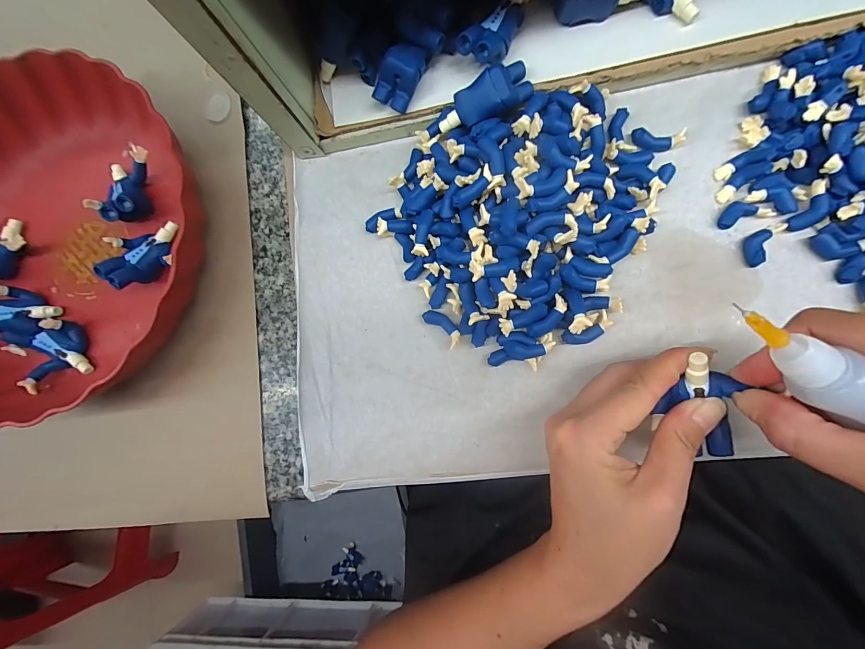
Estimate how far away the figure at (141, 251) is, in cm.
25.6
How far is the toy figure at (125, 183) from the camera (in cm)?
26.3
